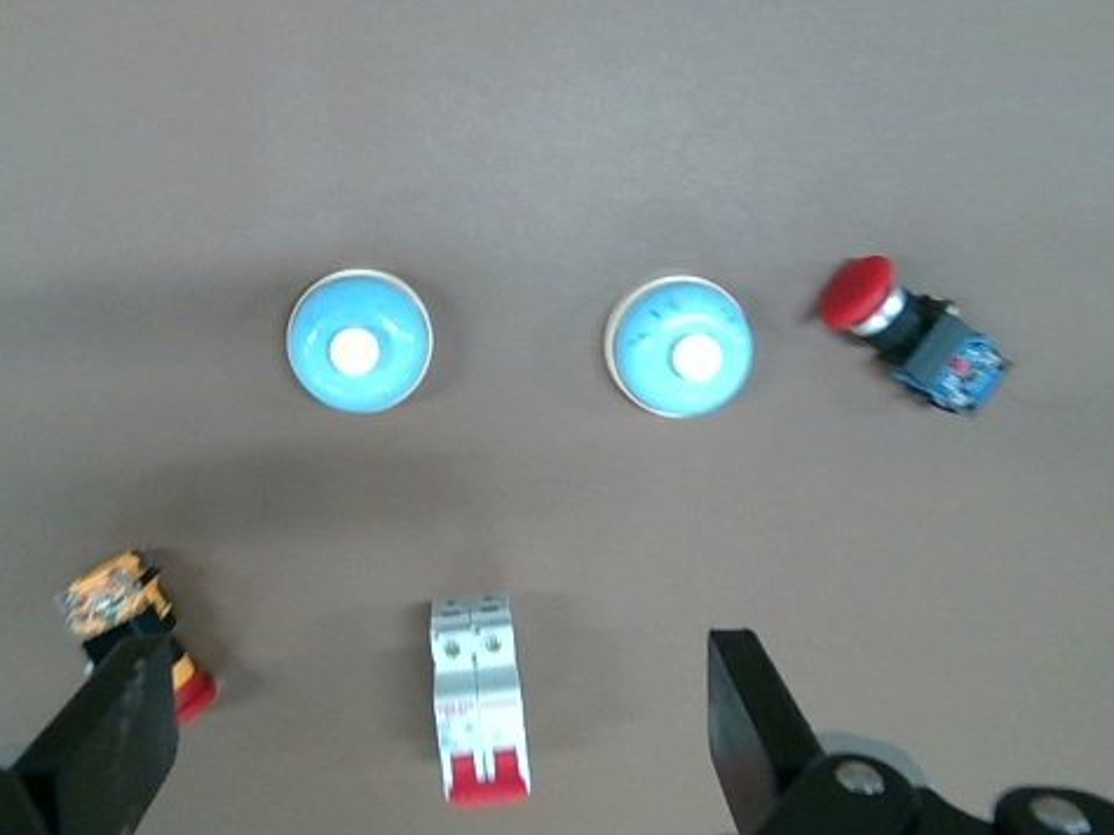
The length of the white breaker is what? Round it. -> about 8 cm
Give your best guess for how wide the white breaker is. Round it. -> about 3 cm
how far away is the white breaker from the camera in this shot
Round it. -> about 37 cm
